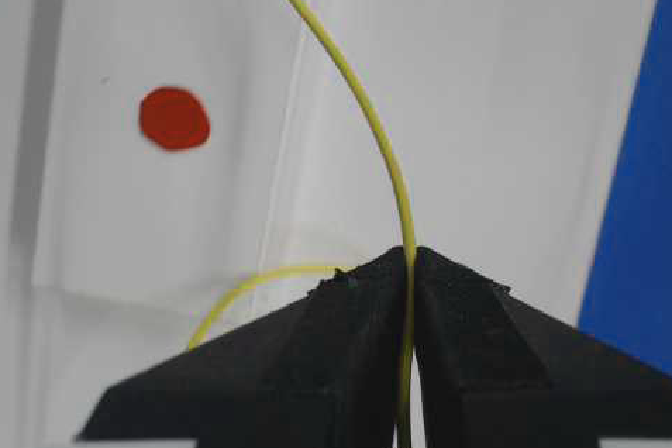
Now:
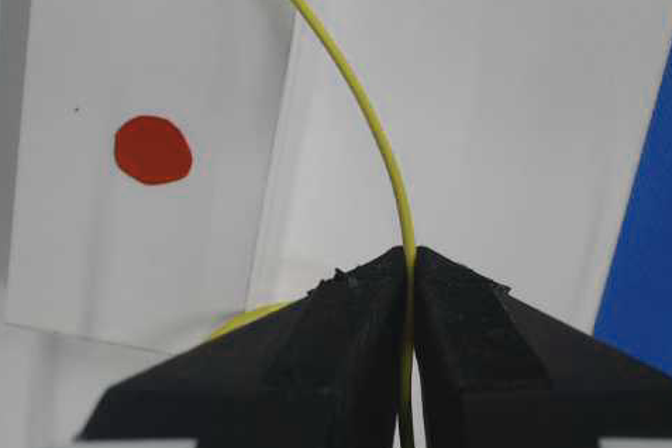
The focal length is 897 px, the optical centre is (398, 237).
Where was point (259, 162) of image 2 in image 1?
[272, 130]
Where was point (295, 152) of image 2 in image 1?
[303, 126]
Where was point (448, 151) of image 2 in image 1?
[446, 126]
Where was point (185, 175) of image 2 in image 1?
[203, 141]
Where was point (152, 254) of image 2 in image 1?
[172, 216]
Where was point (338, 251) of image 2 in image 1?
[345, 222]
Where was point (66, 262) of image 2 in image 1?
[91, 224]
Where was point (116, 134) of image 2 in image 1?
[141, 103]
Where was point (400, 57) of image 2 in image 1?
[402, 37]
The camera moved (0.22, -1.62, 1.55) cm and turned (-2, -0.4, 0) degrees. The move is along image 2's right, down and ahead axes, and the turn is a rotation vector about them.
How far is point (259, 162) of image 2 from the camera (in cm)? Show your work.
In image 1: (272, 130)
Lens distortion: small
Without the rotation = (272, 130) rotated by (2, 0.4, 0) degrees = (278, 98)
Shift in y = 98 - 162 = -64 px
Pixels from centre = 98 - 237 = -139 px
Depth = (focal length * move down - pixels from centre * move ahead) / shift = (897 * (-1.62) - (-139) * 1.55) / (-64) = (-1453.14 - (-215.45)) / (-64) = -1237.69 / (-64) = 19.3 cm
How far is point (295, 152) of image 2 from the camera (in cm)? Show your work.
In image 1: (303, 126)
Lens distortion: small
Without the rotation = (303, 126) rotated by (2, 0.4, 0) degrees = (309, 94)
Shift in y = 94 - 152 = -58 px
Pixels from centre = 94 - 237 = -143 px
Depth = (focal length * move down - pixels from centre * move ahead) / shift = (897 * (-1.62) - (-143) * 1.55) / (-58) = (-1453.14 - (-221.65)) / (-58) = -1231.49 / (-58) = 21.2 cm
